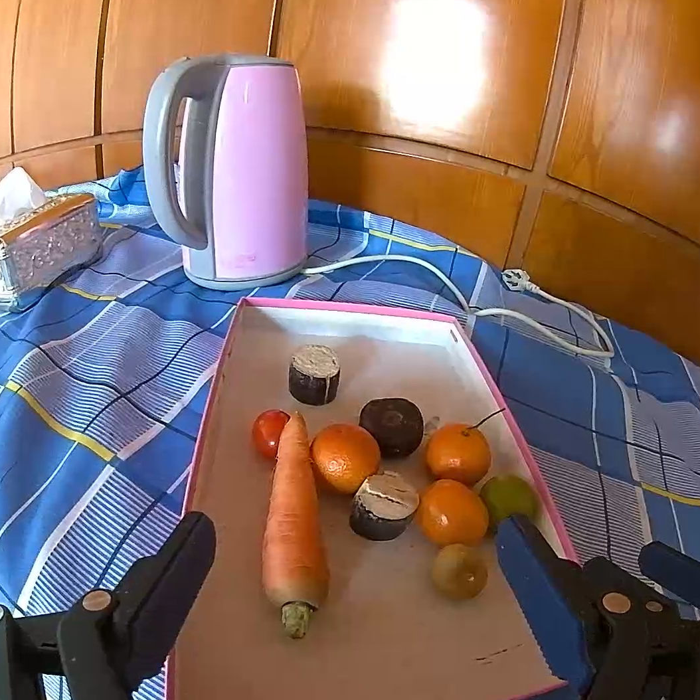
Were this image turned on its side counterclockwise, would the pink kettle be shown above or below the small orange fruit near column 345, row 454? below
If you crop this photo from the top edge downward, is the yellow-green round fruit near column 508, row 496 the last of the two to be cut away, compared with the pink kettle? yes
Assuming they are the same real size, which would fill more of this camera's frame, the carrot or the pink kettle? the carrot
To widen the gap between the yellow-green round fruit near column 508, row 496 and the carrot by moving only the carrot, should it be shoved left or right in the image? left
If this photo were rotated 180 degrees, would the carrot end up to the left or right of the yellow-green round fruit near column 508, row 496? right
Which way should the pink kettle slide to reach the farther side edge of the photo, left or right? right
